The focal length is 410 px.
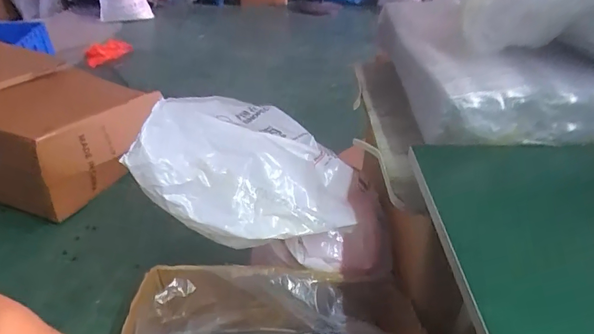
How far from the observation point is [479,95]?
615mm

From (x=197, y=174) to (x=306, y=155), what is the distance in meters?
0.245

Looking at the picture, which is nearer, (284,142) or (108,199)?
(284,142)

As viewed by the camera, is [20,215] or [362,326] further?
[20,215]

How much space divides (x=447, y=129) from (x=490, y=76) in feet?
0.510

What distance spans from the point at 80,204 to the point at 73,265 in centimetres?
30.6

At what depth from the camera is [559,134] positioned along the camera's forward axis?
2.146ft

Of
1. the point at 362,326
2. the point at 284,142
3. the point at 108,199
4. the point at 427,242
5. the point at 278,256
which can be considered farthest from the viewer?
the point at 108,199

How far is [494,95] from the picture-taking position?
2.016 feet

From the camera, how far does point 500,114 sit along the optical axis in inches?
24.77

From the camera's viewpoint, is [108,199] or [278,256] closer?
[278,256]

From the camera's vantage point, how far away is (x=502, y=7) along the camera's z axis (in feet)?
2.223

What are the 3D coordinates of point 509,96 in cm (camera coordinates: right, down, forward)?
(31.6, -10.5, 61.2)

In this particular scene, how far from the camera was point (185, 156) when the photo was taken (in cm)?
83.1

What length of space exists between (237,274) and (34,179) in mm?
1192

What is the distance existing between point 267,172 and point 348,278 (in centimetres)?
29.6

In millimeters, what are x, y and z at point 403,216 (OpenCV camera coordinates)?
(186, 86, 719)

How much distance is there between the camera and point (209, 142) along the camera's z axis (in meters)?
0.836

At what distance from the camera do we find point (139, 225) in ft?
5.457

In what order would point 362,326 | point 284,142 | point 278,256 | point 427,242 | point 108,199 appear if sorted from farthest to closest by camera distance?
point 108,199 → point 278,256 → point 284,142 → point 362,326 → point 427,242

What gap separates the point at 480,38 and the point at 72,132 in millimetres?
1525

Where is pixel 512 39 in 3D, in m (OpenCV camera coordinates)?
(0.363, -0.214, 0.691)

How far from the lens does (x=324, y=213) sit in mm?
841
